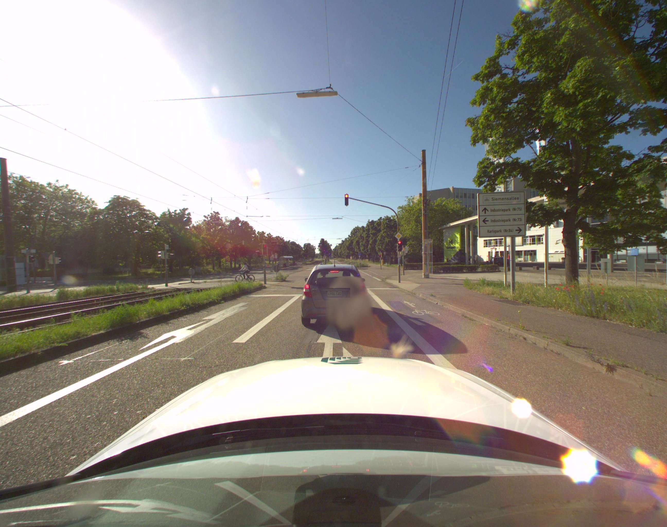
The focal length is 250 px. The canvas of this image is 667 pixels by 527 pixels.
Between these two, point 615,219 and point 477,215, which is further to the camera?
point 615,219

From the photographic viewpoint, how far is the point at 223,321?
669 cm

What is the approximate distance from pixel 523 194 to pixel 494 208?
1.23 meters

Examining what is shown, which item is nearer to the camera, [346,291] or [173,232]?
[346,291]

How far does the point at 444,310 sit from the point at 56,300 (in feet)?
55.0

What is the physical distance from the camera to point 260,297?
457 inches

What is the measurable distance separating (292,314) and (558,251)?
72523mm

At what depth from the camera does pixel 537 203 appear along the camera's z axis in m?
11.6

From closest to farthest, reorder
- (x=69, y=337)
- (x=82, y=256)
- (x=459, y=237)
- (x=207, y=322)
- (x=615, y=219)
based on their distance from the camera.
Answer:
(x=69, y=337)
(x=207, y=322)
(x=615, y=219)
(x=82, y=256)
(x=459, y=237)

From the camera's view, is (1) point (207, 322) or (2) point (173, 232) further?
(2) point (173, 232)

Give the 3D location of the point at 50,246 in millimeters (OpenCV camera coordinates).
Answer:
(-44527, -2350, 38639)

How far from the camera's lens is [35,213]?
3909 centimetres

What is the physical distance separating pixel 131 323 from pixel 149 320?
0.44 m

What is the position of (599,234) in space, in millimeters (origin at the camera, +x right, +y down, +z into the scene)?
(10858, -1113, 10363)

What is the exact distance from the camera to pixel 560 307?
7.42 m

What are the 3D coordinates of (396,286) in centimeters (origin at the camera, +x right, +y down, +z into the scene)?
(384, 160, 1634)

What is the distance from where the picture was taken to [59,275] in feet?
124

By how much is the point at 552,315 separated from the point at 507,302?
2536 mm

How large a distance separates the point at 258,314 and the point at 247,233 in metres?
65.4

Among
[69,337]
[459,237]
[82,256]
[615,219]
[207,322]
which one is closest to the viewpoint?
[69,337]

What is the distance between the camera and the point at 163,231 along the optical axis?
140 feet

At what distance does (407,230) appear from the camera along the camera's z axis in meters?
57.9

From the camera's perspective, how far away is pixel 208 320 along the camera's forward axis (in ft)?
22.7
